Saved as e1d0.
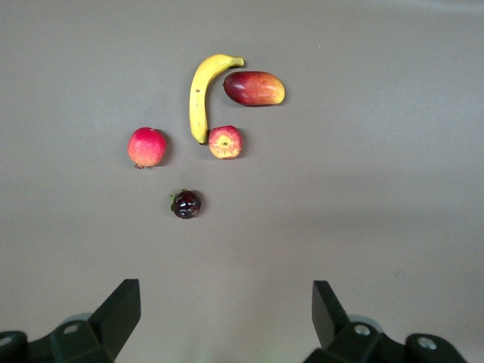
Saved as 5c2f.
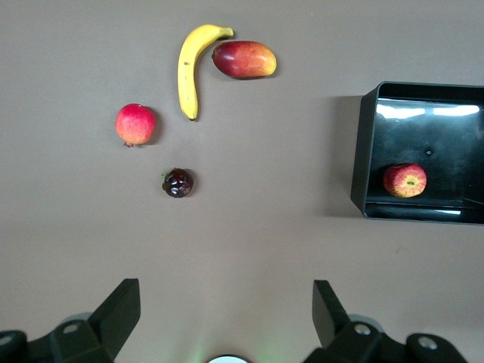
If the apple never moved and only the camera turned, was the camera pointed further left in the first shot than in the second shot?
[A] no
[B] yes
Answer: [A]
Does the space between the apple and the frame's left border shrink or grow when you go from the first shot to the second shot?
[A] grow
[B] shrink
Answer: [A]
